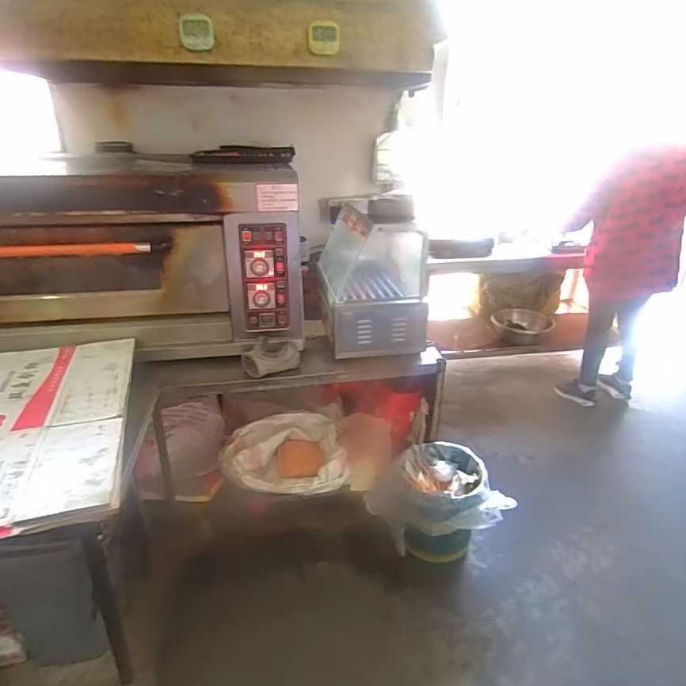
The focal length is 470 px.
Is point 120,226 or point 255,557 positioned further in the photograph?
point 255,557

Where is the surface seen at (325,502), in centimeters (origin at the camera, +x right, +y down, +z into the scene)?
(-7.1, 66.2, 195.7)

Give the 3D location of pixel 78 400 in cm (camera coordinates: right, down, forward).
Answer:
(-70.0, 15.2, 124.9)

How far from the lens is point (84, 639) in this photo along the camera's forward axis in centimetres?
139.7

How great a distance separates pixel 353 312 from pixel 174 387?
0.69m

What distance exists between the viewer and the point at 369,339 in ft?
5.57

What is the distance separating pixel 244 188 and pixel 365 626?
1397 millimetres

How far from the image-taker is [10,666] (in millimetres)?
1401

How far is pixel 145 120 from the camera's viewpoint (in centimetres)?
210.7

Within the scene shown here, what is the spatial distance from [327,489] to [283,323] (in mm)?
668

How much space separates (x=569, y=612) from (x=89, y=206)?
2019mm

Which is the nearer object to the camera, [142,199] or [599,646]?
[142,199]

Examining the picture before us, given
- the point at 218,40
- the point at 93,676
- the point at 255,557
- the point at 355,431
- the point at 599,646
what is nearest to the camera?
the point at 218,40

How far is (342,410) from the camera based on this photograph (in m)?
2.18

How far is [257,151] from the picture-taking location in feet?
6.22

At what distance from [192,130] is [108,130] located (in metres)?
0.36

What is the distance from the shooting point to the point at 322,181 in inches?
94.89

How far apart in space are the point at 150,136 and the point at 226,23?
111.8 centimetres

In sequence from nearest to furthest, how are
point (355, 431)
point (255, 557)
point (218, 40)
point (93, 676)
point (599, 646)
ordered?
point (218, 40) → point (93, 676) → point (599, 646) → point (255, 557) → point (355, 431)

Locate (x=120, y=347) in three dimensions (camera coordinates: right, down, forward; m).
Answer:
(-0.735, 0.014, 1.554)

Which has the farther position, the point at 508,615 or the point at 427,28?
the point at 508,615

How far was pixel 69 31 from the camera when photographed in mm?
1161

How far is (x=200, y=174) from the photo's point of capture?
1.47 meters
